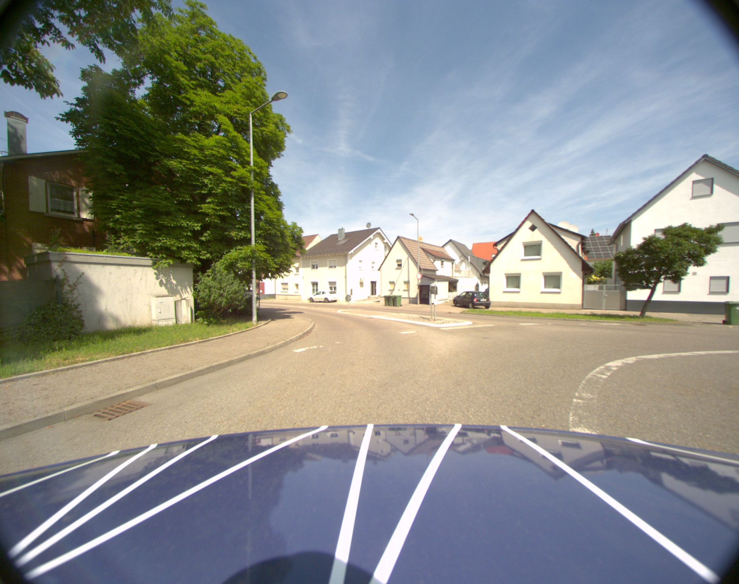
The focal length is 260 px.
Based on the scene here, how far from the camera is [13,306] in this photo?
19.3 ft

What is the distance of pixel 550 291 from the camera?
1952cm

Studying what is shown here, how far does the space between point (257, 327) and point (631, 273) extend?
17.7m

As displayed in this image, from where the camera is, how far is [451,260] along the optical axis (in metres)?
32.0

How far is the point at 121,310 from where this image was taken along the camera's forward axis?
8.49m

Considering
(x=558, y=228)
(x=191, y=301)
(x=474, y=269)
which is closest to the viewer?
(x=191, y=301)

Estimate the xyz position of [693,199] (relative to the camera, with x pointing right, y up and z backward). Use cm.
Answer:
(1893, 561, -1523)

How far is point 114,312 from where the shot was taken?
8.36 m

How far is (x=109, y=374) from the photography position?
4.82 meters

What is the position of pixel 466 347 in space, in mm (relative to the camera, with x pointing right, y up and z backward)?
(2888, -1572, -7822)

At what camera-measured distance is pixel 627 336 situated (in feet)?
32.0

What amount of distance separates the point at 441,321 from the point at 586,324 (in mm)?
7260

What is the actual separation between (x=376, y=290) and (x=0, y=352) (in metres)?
32.8

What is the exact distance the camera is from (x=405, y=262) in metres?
27.2

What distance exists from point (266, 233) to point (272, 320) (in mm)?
4814

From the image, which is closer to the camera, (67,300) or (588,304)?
(67,300)

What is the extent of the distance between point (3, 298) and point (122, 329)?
295cm

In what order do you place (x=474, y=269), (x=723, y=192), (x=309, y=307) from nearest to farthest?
1. (x=723, y=192)
2. (x=309, y=307)
3. (x=474, y=269)

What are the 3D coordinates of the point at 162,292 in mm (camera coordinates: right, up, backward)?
(-7620, 67, -9474)

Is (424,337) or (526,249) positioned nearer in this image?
(424,337)

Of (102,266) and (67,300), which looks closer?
(67,300)

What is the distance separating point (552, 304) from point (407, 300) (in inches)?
489

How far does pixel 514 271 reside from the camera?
68.6 ft
